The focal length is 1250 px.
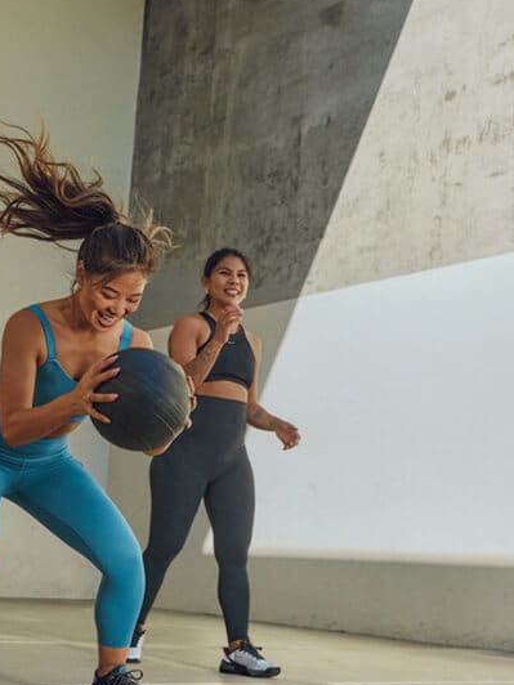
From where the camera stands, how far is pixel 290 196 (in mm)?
9346

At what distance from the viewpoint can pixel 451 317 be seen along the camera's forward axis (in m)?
7.61

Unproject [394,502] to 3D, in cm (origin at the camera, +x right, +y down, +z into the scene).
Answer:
(86, 101, 776)

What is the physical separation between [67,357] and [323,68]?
6.54 metres

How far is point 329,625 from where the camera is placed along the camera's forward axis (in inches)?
315

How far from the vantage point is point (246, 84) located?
10134 millimetres

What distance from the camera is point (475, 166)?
7.72 metres

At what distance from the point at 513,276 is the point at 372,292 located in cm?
124

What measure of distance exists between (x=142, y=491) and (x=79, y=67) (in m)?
3.85

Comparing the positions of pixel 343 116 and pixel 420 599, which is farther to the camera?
pixel 343 116

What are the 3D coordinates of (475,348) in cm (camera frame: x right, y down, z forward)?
(131, 4, 741)

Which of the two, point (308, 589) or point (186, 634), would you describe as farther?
point (308, 589)

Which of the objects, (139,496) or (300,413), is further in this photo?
(139,496)

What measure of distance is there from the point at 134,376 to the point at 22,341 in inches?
13.3

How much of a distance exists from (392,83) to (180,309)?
281 centimetres

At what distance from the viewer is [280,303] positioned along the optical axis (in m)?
9.12

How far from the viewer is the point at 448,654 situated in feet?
21.3

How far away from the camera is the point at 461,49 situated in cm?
803

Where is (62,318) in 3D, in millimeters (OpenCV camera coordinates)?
(-498, -60, 3207)

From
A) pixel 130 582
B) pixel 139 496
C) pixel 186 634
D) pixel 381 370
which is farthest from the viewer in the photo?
pixel 139 496

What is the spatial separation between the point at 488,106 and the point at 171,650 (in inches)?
158

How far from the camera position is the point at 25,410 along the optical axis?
300cm

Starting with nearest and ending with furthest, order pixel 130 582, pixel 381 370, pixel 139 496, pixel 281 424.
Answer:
pixel 130 582 < pixel 281 424 < pixel 381 370 < pixel 139 496
